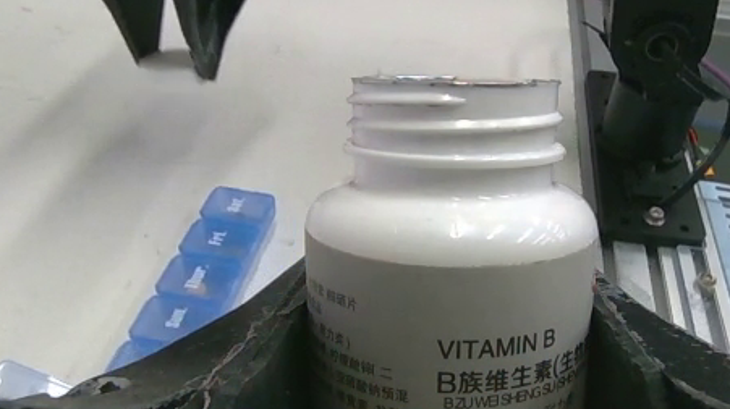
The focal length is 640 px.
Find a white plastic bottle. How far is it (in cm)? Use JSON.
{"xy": [454, 259], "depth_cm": 8.8}
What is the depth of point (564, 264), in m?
0.095
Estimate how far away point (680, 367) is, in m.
0.083
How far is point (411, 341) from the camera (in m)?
0.090
